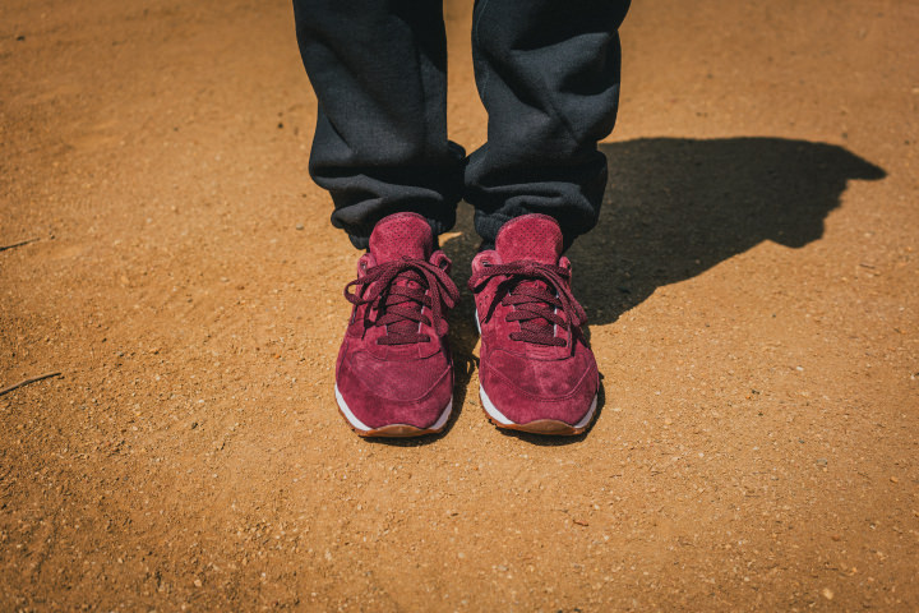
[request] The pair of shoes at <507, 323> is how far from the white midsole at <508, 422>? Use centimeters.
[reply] Approx. 9.8 centimeters.
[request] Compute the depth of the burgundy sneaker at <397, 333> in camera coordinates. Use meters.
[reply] Approx. 0.694 meters.
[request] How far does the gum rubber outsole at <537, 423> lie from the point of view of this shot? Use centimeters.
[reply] Approx. 65.6 centimeters.
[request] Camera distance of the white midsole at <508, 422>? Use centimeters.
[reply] Approx. 67.0 centimeters.
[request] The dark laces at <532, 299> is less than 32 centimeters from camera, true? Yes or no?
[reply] No.
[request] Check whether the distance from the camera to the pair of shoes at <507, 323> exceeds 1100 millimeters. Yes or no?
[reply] No.
